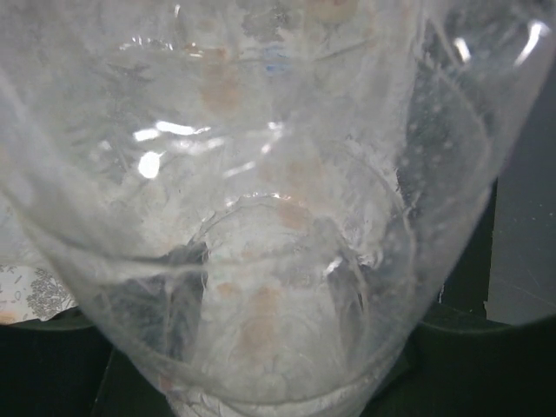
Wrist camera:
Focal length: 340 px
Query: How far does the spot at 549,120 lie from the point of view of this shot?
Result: 450 mm
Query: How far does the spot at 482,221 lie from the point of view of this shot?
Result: 402 mm
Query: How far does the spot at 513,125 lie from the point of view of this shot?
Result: 458 mm
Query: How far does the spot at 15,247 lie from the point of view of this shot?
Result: 334 mm
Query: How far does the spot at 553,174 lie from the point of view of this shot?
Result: 430 mm
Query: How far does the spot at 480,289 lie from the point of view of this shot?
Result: 380 mm
